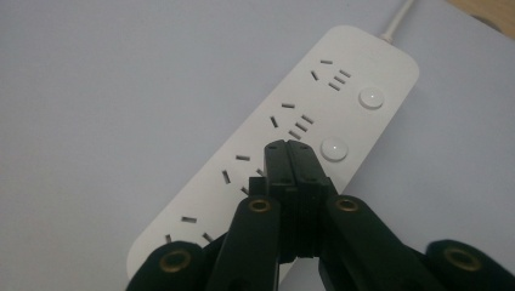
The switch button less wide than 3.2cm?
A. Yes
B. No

A

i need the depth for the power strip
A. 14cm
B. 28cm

A

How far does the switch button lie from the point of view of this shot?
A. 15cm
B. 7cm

A

